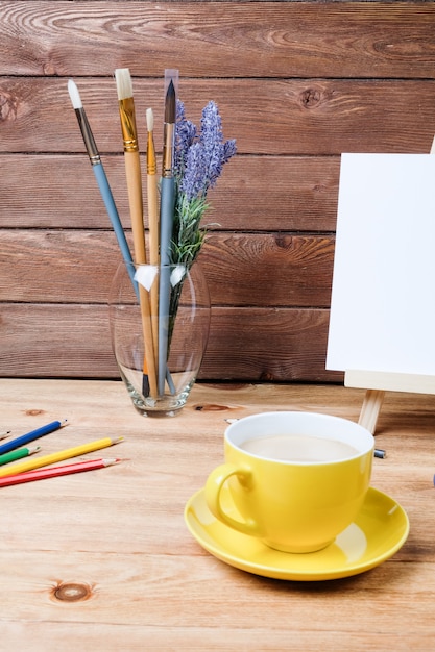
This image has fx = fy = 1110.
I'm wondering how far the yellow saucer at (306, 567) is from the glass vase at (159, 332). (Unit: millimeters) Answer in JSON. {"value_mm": 356}
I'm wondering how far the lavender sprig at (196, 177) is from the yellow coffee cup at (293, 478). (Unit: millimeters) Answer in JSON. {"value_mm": 380}
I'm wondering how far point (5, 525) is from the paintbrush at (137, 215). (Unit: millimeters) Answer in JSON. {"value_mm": 337}
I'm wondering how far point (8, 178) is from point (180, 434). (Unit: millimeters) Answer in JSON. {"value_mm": 363}
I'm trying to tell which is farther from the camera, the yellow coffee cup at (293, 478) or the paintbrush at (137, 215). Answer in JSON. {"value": "paintbrush"}
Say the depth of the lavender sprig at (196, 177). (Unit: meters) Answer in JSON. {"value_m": 1.002}
